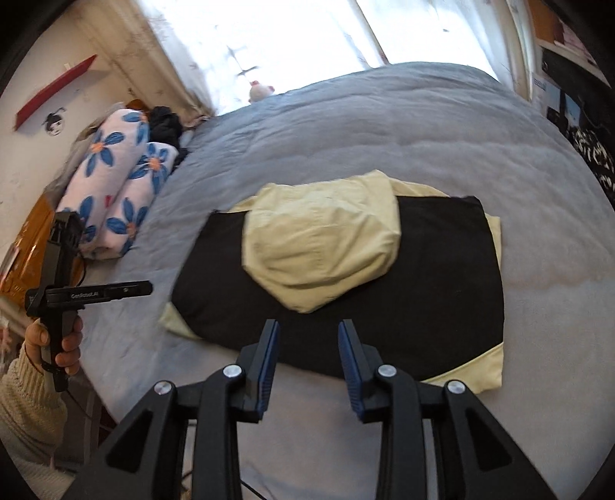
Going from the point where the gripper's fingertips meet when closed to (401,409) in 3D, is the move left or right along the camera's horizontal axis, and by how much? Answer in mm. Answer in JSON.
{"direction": "right", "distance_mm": 27}

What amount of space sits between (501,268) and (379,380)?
0.284 m

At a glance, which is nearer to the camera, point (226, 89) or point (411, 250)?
point (411, 250)

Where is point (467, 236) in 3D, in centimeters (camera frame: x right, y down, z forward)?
(21.3, -3.5, 25.9)

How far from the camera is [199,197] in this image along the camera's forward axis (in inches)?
25.15

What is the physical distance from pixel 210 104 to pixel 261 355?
1.564 m

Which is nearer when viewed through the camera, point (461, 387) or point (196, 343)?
point (461, 387)

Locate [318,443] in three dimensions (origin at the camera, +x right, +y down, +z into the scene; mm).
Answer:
(12, 206, 210)

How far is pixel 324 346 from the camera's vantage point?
0.880 feet

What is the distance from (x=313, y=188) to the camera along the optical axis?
39.1cm

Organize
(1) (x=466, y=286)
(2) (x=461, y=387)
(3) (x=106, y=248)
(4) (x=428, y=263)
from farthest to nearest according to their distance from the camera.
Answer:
1. (3) (x=106, y=248)
2. (4) (x=428, y=263)
3. (1) (x=466, y=286)
4. (2) (x=461, y=387)

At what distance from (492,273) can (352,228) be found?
189 millimetres

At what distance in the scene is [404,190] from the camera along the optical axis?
1.157 ft

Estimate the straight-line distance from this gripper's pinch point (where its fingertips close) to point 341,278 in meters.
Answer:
0.151

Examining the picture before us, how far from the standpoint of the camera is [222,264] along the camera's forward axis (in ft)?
1.348

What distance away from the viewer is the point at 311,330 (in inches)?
11.26

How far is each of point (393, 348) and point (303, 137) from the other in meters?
0.565

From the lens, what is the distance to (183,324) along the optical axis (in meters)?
0.380

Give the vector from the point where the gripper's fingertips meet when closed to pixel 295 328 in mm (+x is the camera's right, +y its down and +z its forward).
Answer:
(-17, 49, 167)

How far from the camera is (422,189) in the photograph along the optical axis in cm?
34.4

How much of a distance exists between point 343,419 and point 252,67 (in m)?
1.533

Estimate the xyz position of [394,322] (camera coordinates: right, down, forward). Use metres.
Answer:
(0.098, 0.068, 0.248)

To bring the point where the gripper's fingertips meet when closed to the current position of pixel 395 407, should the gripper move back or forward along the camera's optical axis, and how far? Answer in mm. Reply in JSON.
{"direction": "back", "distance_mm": 73}

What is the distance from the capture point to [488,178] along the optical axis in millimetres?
306

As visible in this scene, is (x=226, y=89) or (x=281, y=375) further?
(x=226, y=89)

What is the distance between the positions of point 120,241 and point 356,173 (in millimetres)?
850

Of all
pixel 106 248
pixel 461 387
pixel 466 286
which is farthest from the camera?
pixel 106 248
